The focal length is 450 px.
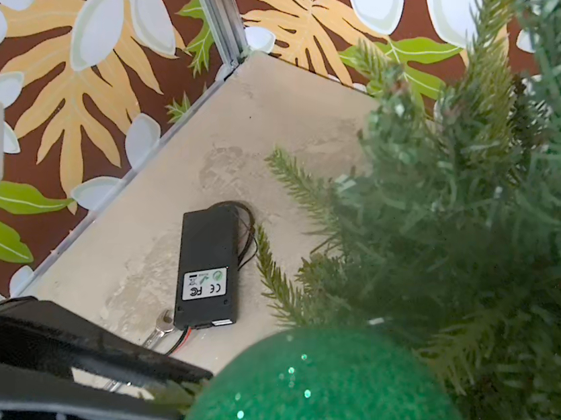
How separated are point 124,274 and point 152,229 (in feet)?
0.211

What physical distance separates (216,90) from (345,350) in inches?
27.09

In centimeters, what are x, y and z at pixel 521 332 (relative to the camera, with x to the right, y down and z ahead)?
(7.4, 3.5, 13.1)

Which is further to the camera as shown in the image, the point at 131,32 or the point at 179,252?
the point at 131,32

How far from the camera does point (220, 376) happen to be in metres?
0.077

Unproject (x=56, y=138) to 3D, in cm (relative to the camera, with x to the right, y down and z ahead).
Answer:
(-28.9, -8.4, 62.1)

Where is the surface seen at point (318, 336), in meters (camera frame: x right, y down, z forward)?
(0.007, 0.021, 0.077)

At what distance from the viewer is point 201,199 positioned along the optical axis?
0.617 meters

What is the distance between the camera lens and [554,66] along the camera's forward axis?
115 millimetres

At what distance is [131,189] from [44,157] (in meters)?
0.111

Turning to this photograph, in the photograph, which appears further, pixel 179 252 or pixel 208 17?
pixel 208 17

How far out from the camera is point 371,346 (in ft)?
0.246

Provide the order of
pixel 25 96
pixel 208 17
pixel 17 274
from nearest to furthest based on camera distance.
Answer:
1. pixel 25 96
2. pixel 17 274
3. pixel 208 17

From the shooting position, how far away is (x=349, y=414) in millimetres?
65

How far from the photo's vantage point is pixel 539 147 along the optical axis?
0.427 ft

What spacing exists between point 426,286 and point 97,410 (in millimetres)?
107

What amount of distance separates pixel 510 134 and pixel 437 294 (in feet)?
0.177

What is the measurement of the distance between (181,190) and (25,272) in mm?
246

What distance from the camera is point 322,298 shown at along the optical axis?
0.165 meters

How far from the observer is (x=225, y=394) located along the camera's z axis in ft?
0.236

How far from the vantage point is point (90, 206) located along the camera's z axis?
2.299 ft

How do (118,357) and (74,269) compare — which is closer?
(118,357)

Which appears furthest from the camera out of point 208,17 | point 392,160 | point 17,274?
point 208,17
